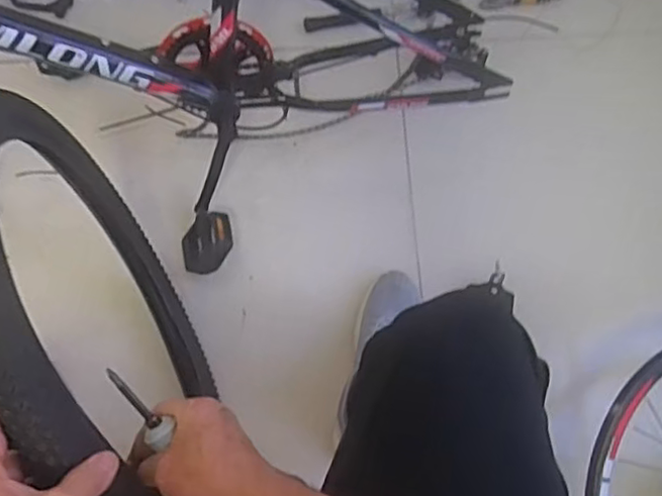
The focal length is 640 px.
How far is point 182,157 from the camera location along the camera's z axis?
104.7 cm

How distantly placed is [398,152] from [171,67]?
1.154 feet

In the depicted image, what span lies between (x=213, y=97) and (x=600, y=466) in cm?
68.8

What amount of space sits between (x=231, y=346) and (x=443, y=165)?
42.8 centimetres

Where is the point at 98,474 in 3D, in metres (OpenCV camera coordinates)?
(-0.162, 0.159, 0.434)

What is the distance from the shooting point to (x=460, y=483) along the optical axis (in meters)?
0.454

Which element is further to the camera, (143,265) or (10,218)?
(10,218)

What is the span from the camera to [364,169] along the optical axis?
3.365 feet

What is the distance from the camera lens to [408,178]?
39.57 inches

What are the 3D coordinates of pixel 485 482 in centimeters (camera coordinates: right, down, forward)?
(11.3, 17.1, 44.4)

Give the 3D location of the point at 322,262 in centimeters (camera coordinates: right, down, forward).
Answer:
(-1.1, 2.7, 102.2)

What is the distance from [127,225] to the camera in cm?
87.5

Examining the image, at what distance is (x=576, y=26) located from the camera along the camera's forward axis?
106.7 centimetres

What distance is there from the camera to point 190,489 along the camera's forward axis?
44.2 centimetres

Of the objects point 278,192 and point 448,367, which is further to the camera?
point 278,192

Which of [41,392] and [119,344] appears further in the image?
[119,344]

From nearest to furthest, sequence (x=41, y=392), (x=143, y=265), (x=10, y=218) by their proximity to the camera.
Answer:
(x=41, y=392)
(x=143, y=265)
(x=10, y=218)

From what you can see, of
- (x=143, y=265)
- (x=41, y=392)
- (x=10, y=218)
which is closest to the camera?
(x=41, y=392)

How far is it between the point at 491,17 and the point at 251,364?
685 millimetres

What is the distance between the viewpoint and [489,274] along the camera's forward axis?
36.76 inches

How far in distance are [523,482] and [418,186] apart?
2.051 ft

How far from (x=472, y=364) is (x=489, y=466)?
0.075 meters

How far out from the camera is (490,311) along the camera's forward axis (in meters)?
0.463
